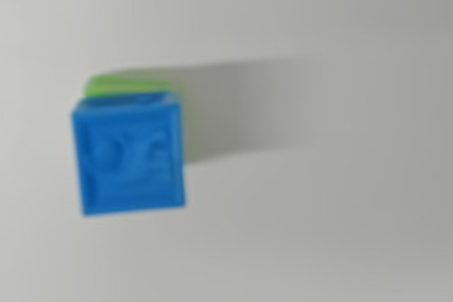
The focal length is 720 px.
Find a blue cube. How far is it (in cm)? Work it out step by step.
Location: (126, 134)
Edge pixels: (77, 157), (181, 148)
Apparent size = sqrt((181 - 77)^2 + (157 - 148)^2) = 104 px
Physical size: about 5.2 cm
Depth = focal length * physical size / apparent size = 720 * 5.2 / 104 = 36.0 cm
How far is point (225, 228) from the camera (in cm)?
47.5
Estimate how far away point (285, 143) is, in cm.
45.9
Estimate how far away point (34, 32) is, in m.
0.442
